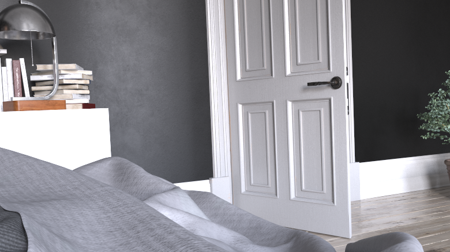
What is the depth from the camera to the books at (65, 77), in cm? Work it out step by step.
Edge pixels: (30, 77), (92, 76)
Real size parallel to the image plane ≈ 37.9 cm
Size in pixels = sqrt((92 - 30)^2 + (77 - 76)^2) = 62 px
Focal length ≈ 510 px
Depth = focal length * real size / size in pixels = 510 * 37.9 / 62 = 311.8 cm
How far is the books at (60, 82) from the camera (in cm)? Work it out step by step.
Edge pixels: (35, 83), (89, 82)
Real size parallel to the image plane ≈ 33.1 cm
Size in pixels = sqrt((89 - 35)^2 + (83 - 82)^2) = 54 px
Depth = focal length * real size / size in pixels = 510 * 33.1 / 54 = 312.6 cm
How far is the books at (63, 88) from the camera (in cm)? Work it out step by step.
Edge pixels: (31, 87), (88, 86)
Real size parallel to the image plane ≈ 34.8 cm
Size in pixels = sqrt((88 - 31)^2 + (87 - 86)^2) = 57 px
Depth = focal length * real size / size in pixels = 510 * 34.8 / 57 = 311.4 cm
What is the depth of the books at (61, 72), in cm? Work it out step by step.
Edge pixels: (31, 73), (92, 72)
Real size parallel to the image plane ≈ 37.4 cm
Size in pixels = sqrt((92 - 31)^2 + (73 - 72)^2) = 61 px
Depth = focal length * real size / size in pixels = 510 * 37.4 / 61 = 312.7 cm
